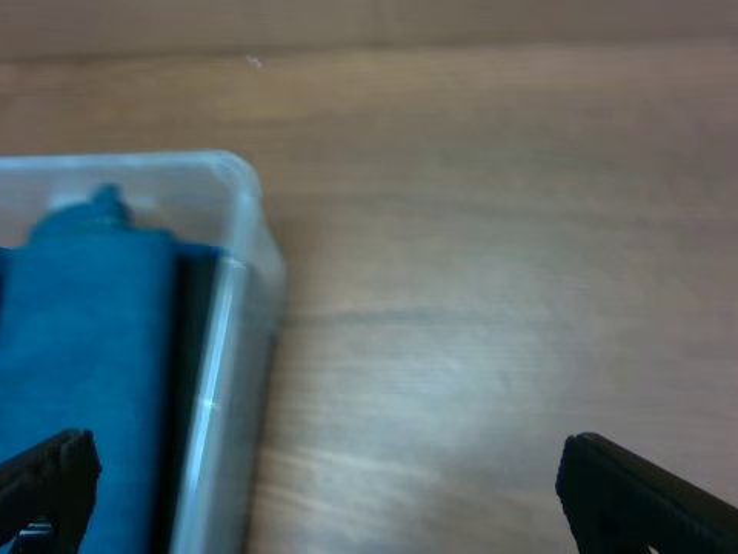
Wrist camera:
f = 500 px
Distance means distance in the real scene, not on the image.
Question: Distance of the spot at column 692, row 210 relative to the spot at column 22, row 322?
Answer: approximately 484 mm

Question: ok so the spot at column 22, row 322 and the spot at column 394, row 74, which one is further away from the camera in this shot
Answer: the spot at column 394, row 74

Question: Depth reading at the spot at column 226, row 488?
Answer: approximately 319 mm

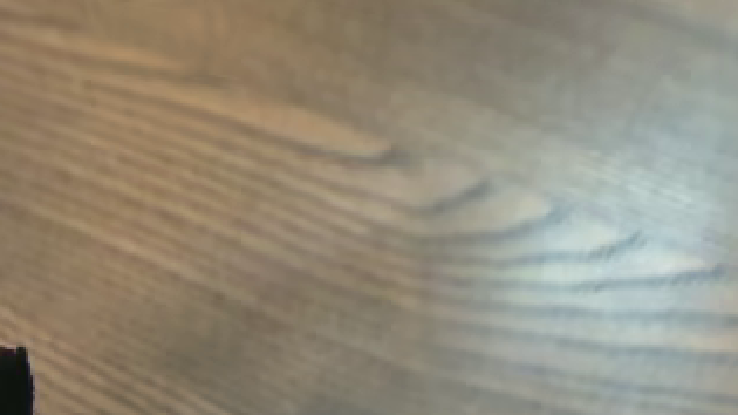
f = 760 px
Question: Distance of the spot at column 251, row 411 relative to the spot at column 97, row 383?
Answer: approximately 64 mm

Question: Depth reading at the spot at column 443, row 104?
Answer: approximately 306 mm

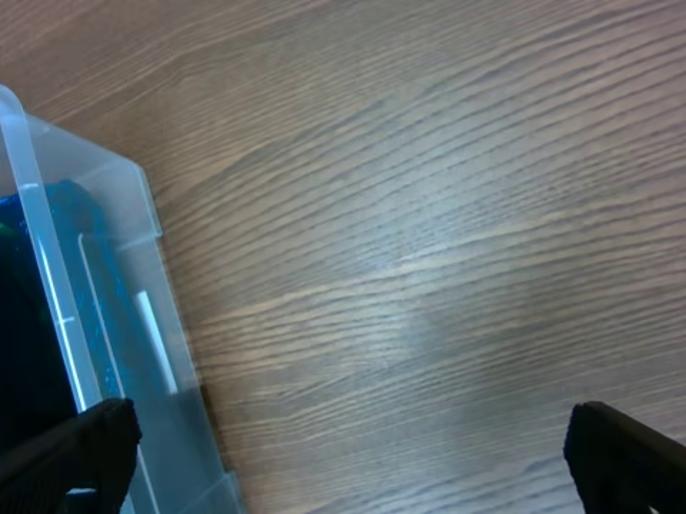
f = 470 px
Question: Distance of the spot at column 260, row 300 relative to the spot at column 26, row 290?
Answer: approximately 174 mm

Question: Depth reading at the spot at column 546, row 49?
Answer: approximately 324 mm

